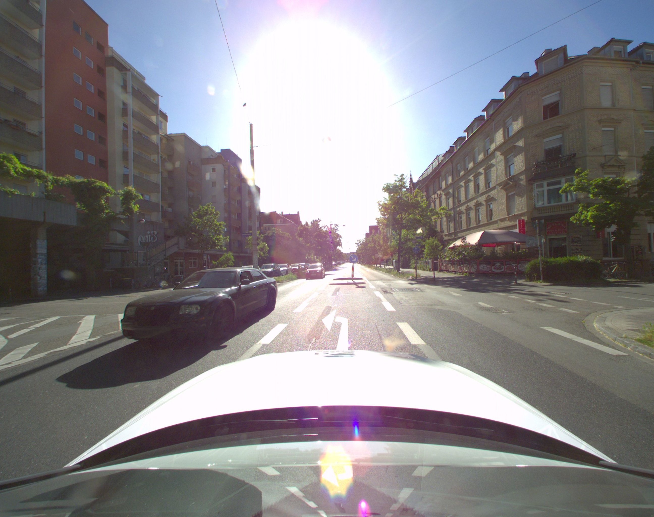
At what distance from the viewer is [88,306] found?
1147 centimetres

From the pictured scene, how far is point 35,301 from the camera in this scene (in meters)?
15.5

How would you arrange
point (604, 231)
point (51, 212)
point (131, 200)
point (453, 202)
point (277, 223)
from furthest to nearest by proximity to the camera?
point (277, 223), point (453, 202), point (131, 200), point (604, 231), point (51, 212)

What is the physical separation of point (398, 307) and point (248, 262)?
53.2 metres

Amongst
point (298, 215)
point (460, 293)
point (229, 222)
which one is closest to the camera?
point (460, 293)

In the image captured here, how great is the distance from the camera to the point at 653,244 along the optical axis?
62.6 ft

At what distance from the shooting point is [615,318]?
19.2 ft

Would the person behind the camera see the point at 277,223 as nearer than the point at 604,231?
No

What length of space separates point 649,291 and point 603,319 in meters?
7.07

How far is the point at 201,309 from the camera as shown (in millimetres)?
5120

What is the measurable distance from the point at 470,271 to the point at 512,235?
4.75 m

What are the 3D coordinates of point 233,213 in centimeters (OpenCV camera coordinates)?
(-2016, -882, 5007)

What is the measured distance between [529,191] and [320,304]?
22099mm

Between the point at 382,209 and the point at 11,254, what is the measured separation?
3565cm

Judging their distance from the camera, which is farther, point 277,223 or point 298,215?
point 298,215

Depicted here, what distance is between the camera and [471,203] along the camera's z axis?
3050 centimetres

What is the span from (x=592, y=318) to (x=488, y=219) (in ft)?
80.6

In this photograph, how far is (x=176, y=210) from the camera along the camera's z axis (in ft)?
136

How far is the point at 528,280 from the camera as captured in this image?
14234 mm

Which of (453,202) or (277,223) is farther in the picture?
(277,223)

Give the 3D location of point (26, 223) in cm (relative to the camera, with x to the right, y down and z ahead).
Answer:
(-2054, -223, 1650)

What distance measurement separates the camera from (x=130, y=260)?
20.1m

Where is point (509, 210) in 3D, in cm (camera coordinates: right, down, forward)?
(1696, -436, 2333)
